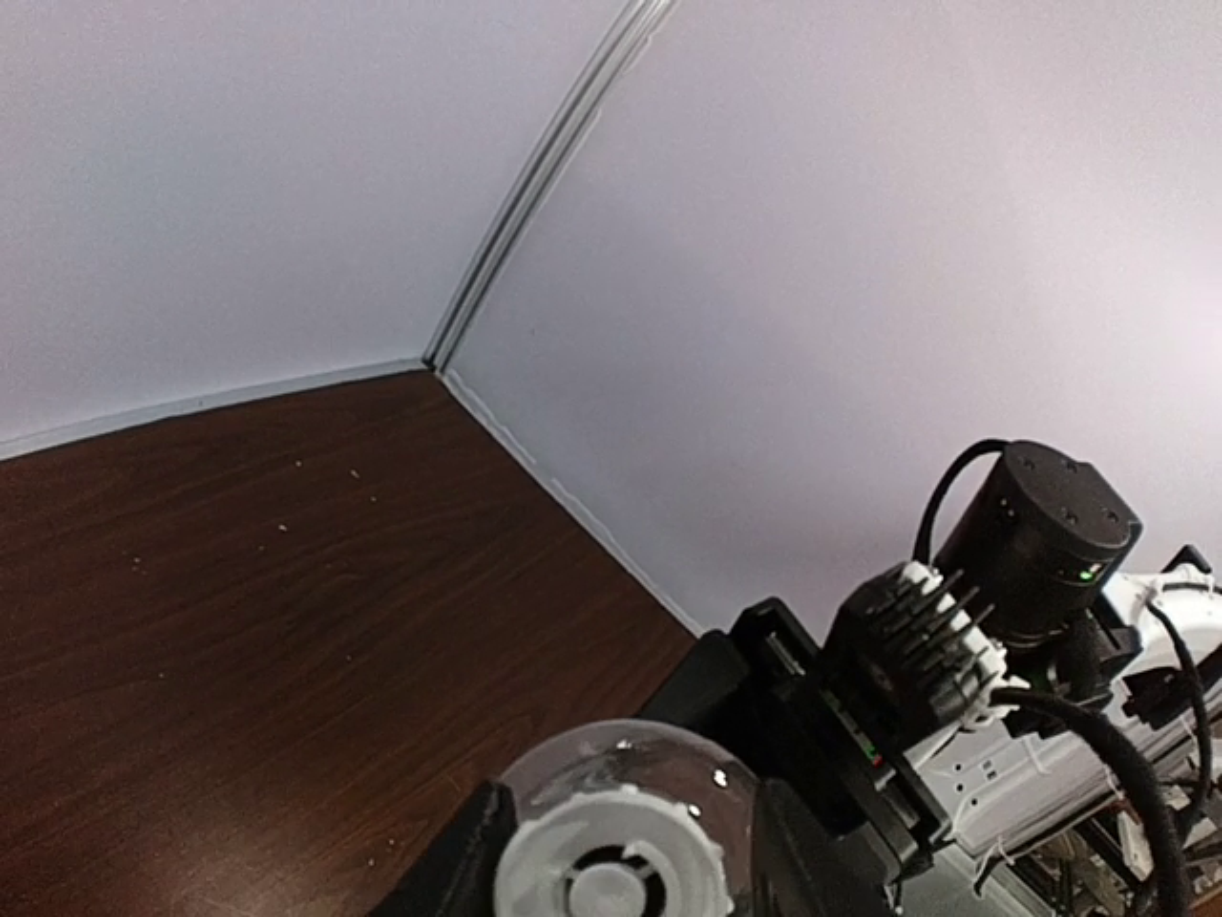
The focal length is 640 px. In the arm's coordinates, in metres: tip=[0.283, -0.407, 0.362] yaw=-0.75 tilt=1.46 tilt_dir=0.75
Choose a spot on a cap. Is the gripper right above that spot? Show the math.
Cap: at (611, 864)
Spot straight below the gripper: below the picture
Error right in the picture ≈ -0.002 m
Error up in the picture ≈ -0.009 m, after correcting for the viewing angle (in raw pixels, the point is above the landing spot)
Picture right, in the arm's axes = (cos(yaw), sin(yaw)) = (cos(-0.75), sin(-0.75)) = (0.732, -0.682)
Picture up, in the arm's axes = (-sin(yaw), cos(yaw)) = (0.682, 0.732)
Move = error right · picture right + error up · picture up = -0.002 · (0.732, -0.682) + (-0.009) · (0.682, 0.732) = (-0.008, -0.005) m
Target = tip + move = (0.283, -0.407) + (-0.008, -0.005) = (0.275, -0.412) m
Length of the move = √((-0.008)² + (-0.005)²) = 0.009 m
Lined up (within 0.02 m)? 0.009 < 0.02, so yes
